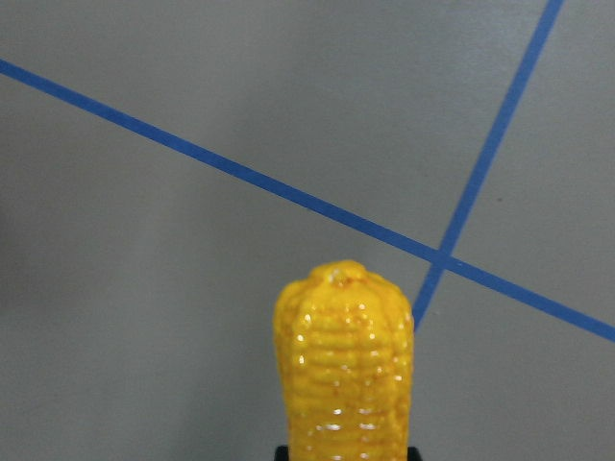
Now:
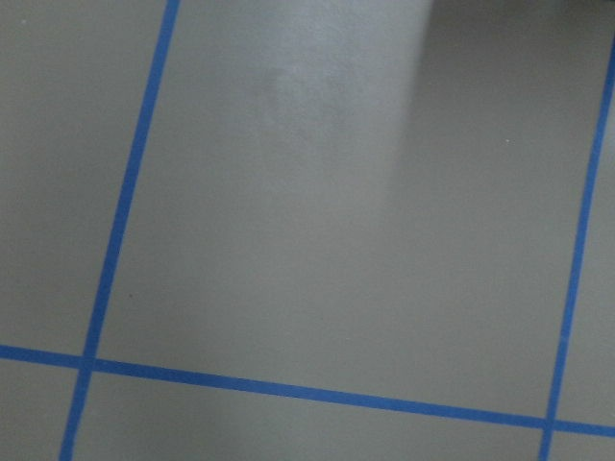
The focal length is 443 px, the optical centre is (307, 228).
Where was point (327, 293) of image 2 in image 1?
out of view
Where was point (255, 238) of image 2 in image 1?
out of view
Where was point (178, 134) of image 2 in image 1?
[589, 28]
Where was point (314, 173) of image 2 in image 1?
out of view
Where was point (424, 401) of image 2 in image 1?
out of view
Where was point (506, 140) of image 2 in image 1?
out of view
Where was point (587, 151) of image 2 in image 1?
out of view
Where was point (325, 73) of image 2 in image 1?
out of view
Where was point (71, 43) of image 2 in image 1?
out of view
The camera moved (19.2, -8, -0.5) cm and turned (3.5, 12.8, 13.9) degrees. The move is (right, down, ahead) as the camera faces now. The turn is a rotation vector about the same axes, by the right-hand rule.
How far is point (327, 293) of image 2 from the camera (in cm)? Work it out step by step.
Same point in image 1: out of view, so can't triangulate
Estimated depth: about 37.2 cm
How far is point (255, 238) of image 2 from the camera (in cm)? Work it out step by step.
Same point in image 1: out of view, so can't triangulate
Estimated depth: about 36.4 cm
